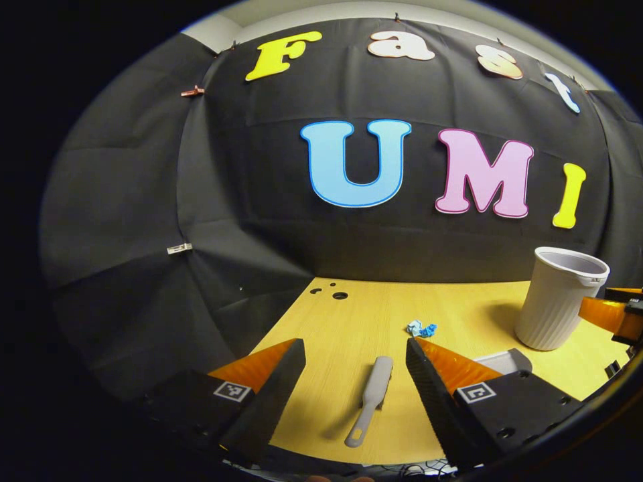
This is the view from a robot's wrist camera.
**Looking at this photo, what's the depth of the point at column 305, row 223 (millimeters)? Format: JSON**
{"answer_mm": 702}

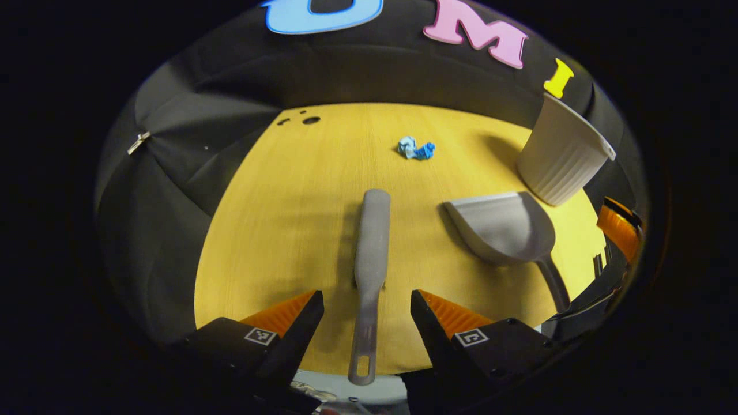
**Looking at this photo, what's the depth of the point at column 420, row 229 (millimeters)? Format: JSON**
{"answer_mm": 255}

